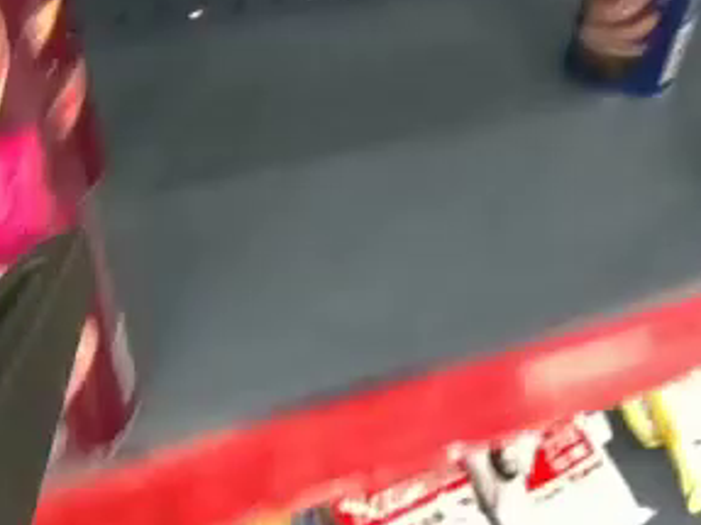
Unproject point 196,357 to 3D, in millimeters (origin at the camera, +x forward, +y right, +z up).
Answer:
(308, -60, -38)

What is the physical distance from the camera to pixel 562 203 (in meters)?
0.38

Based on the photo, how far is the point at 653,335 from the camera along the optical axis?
0.33m

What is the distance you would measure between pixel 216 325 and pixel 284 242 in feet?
0.18

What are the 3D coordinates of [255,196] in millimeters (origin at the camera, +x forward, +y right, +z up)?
(382, -45, 31)

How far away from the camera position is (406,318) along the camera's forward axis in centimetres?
32.5

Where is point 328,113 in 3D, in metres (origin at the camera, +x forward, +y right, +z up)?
(0.436, -0.011, 0.080)

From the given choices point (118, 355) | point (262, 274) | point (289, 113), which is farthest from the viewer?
point (289, 113)

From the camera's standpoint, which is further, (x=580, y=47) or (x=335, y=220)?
(x=580, y=47)

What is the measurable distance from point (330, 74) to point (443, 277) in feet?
0.57

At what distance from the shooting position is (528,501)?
2.241ft

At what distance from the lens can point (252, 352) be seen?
0.31 m

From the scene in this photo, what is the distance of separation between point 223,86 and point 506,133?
0.16m

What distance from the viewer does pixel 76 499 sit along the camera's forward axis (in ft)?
0.87

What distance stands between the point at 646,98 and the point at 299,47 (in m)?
0.21

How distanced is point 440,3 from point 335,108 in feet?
0.48

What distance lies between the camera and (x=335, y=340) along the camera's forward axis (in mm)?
317

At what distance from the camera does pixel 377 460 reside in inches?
11.91

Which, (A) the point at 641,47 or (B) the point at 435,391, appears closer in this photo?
(B) the point at 435,391

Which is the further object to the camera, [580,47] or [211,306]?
[580,47]

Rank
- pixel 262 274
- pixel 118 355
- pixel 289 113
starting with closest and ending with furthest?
pixel 118 355 < pixel 262 274 < pixel 289 113

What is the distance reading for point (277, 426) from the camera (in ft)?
0.94

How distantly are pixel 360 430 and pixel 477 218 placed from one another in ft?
0.42
